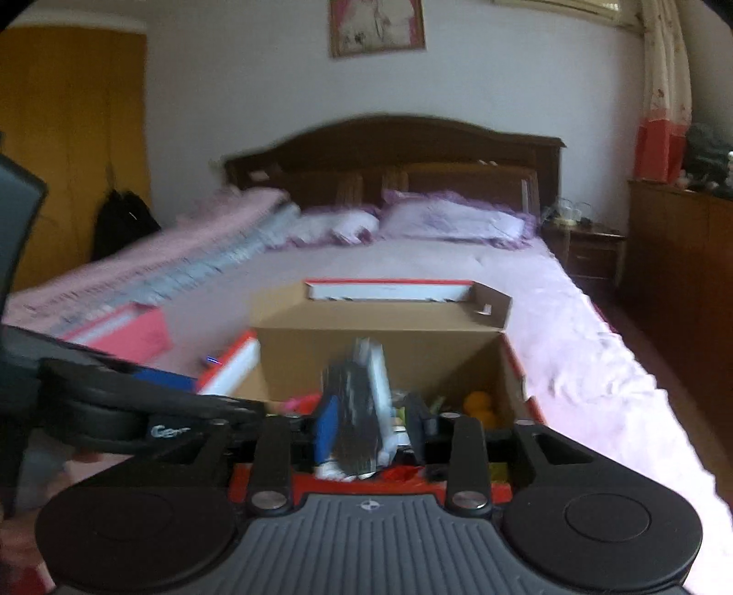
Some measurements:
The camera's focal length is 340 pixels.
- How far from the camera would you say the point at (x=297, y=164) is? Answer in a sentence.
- It's roughly 1.96 m from the lens.
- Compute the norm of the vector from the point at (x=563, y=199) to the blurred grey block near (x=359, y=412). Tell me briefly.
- Somewhere around 1.91 m.
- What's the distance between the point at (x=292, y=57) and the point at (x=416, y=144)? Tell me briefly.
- ~1.05 m
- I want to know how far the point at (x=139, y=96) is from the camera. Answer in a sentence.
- I'd estimate 1.94 m.
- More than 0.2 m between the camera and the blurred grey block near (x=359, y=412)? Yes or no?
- no
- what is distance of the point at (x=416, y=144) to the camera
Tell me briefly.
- Depth: 1.74 m.
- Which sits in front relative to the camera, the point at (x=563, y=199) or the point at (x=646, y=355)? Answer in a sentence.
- The closer one is the point at (x=646, y=355).
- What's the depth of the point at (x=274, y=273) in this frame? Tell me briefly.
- 1.16 m.
